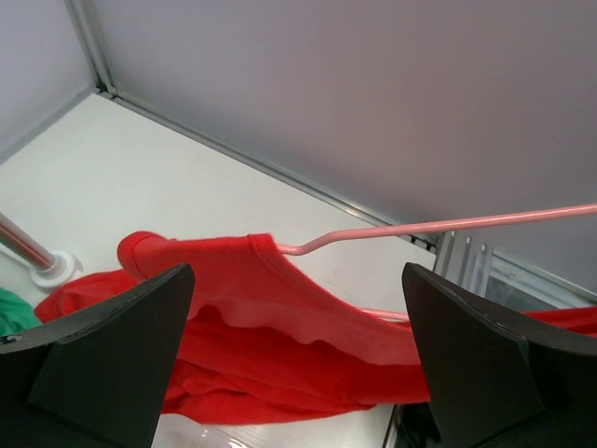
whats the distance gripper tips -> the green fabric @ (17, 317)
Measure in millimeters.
411 millimeters

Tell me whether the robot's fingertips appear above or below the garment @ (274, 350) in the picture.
above

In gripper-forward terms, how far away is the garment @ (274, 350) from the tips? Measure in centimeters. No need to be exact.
10 centimeters

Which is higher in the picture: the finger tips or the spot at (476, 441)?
the finger tips

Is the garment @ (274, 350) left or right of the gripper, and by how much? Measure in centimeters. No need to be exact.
left 3 centimeters

